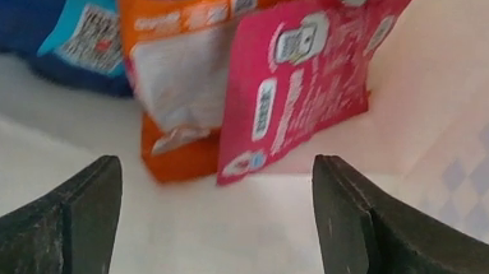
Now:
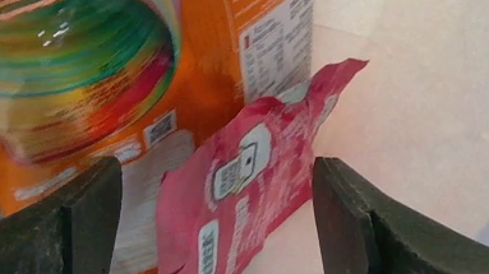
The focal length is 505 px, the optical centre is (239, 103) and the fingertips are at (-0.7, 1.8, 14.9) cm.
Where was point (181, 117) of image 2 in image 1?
out of view
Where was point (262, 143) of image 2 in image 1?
[320, 28]
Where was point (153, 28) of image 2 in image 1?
out of view
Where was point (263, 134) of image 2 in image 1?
[322, 21]
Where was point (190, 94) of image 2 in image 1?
out of view
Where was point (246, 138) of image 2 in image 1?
[307, 18]
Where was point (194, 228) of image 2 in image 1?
[256, 80]
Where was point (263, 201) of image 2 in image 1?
[315, 83]
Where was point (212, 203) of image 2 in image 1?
[273, 63]
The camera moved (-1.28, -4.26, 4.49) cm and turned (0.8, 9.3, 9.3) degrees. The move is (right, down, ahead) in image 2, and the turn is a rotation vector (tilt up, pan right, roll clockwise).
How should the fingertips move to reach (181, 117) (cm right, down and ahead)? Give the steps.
Same point in image 1: out of view, so can't triangulate
Estimated depth ≈ 15.4 cm
Right of the camera = (x - centre x) · depth / focal length = (181 - 239) · 15.4 / 505 = -1.8 cm
Down from the camera = (y - centre y) · depth / focal length = (117 - 103) · 15.4 / 505 = 0.4 cm
From the fingertips = (right, down, depth) - fingertips = (-1.8, 0.4, 15.4) - (-0.7, 1.8, 14.9) = (-1.1, -1.4, 0.5) cm
Between the fingers? maybe
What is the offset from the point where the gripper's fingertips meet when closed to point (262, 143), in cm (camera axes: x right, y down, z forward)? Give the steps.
Same point in image 1: (320, 28)
Lens distortion: small
With the camera's turn undone = (320, 28) rotated by (-0.8, -9.3, -9.3) degrees = (225, 31)
Shift in y = 31 - 143 = -112 px
Pixels from centre = 31 - 103 = -72 px
Depth = (focal length · move down - pixels from centre · move ahead) / shift = (505 · (-4.26) - (-72) · 4.49) / (-112) = (-2151.3 - (-323.28)) / (-112) = -1828.02 / (-112) = 16.3 cm
Right of the camera = (x - centre x) · depth / focal length = (262 - 239) · 16.3 / 505 = 0.7 cm
Down from the camera = (y - centre y) · depth / focal length = (143 - 103) · 16.3 / 505 = 1.3 cm
From the fingertips = (right, down, depth) - fingertips = (0.7, 1.3, 16.3) - (-0.7, 1.8, 14.9) = (1.4, -0.5, 1.4) cm
Between the fingers? maybe
